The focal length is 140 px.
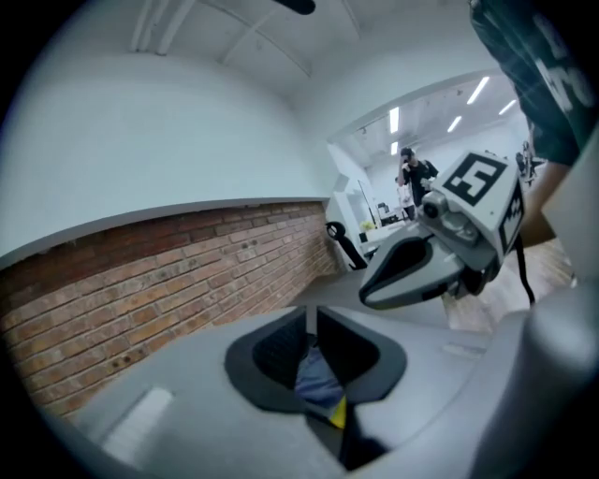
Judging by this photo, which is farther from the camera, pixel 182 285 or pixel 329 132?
pixel 329 132

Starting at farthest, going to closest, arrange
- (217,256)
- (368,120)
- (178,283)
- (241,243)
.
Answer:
(368,120), (241,243), (217,256), (178,283)

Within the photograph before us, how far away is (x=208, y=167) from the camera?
568 mm

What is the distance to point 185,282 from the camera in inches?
19.30

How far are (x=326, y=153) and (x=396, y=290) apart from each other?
1.791 meters

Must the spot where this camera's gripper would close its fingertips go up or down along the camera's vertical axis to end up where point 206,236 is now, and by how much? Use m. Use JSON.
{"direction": "up", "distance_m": 0.061}

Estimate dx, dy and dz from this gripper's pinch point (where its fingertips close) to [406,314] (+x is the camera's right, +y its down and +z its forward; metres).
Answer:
(0.350, 0.222, 0.294)

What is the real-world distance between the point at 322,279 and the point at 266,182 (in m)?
0.825

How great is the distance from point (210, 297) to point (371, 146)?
17.068 ft

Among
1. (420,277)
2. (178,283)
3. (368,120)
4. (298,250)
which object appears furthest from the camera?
(368,120)

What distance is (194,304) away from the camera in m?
0.489

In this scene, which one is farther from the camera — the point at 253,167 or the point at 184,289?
the point at 253,167

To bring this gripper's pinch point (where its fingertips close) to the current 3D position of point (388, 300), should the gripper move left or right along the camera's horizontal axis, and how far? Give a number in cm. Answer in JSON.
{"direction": "right", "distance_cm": 7.4}

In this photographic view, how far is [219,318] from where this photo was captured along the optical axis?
1.808 ft

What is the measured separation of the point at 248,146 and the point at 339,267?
4.809ft

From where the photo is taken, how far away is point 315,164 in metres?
1.606

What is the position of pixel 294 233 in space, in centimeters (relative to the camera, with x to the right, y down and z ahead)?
(-9.7, -3.6, 115.8)

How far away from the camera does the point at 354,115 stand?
130.8 cm

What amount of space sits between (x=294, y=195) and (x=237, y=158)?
1.609ft

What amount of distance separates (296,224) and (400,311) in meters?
0.966

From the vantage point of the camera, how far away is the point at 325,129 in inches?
59.21

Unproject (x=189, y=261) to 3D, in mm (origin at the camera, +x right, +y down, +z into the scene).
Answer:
(-527, 107, 528)

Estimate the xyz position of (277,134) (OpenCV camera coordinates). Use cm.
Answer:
(-26.7, -96.6, 112.8)

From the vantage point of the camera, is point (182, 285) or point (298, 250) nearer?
point (182, 285)

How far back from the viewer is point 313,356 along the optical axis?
1.029 ft

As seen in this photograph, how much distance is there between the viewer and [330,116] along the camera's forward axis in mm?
1433

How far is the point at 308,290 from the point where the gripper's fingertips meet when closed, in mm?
932
